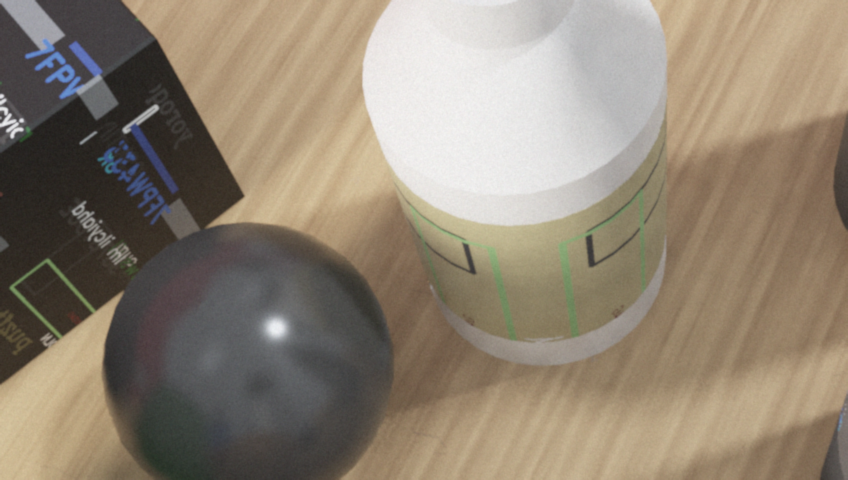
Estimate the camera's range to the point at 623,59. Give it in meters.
0.259 m

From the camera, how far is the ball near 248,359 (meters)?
0.281 m

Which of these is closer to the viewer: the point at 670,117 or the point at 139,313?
The point at 139,313

